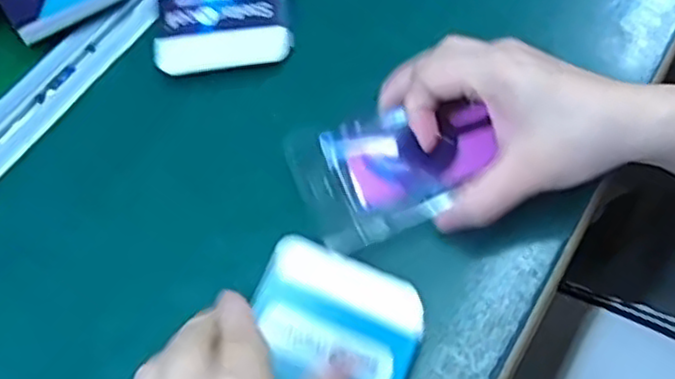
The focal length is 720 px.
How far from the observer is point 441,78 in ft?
1.160

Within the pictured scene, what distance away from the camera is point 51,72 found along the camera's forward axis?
0.465m

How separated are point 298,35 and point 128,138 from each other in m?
0.115

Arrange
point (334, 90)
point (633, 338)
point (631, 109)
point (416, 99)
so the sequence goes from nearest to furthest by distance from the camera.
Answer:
1. point (631, 109)
2. point (416, 99)
3. point (334, 90)
4. point (633, 338)

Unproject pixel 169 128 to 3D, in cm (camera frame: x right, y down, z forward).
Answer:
(-9.4, -3.5, 42.3)

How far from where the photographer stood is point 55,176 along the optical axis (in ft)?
1.371

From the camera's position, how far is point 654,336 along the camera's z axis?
517 mm

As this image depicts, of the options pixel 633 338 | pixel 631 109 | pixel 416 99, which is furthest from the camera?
pixel 633 338

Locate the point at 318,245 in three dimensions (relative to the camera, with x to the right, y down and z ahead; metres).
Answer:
(-0.008, 0.027, 0.360)

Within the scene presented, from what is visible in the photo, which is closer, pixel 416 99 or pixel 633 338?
pixel 416 99

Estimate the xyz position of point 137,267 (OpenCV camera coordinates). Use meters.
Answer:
(-0.101, 0.040, 0.388)

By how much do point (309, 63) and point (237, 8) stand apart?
0.057 meters

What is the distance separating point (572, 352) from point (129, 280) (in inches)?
12.75

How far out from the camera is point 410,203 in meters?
0.370

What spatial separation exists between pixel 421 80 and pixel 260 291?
0.129 m

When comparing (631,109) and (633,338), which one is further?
(633,338)

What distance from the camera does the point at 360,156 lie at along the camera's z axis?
381mm

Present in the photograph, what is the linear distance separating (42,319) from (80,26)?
0.187m

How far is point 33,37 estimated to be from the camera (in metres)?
0.453

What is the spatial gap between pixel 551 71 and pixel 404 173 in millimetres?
93

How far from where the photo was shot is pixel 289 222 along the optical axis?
0.373 meters

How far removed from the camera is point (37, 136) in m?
0.438

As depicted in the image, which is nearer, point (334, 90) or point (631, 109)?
point (631, 109)
